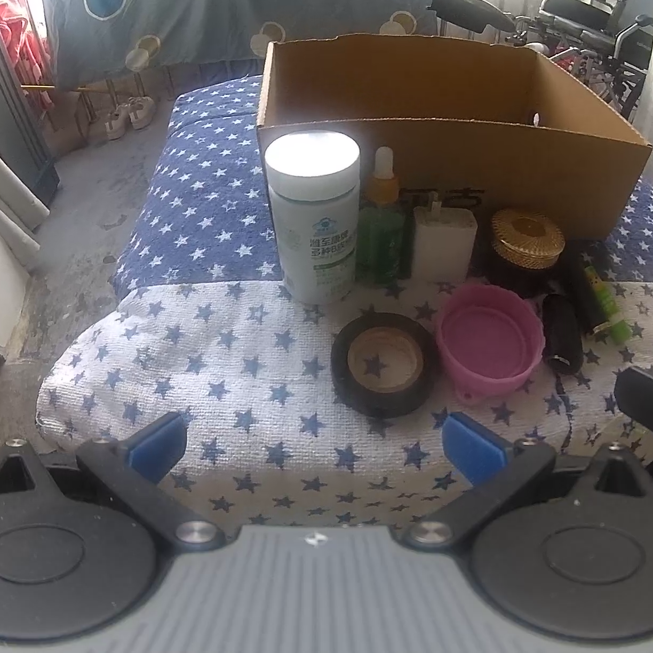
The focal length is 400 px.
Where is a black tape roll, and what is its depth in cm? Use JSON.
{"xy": [383, 355], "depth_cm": 25.0}
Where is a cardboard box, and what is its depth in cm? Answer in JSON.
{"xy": [454, 107], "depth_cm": 41.2}
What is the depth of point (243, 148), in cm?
41.6
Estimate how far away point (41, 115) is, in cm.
152.2
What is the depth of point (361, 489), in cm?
22.2
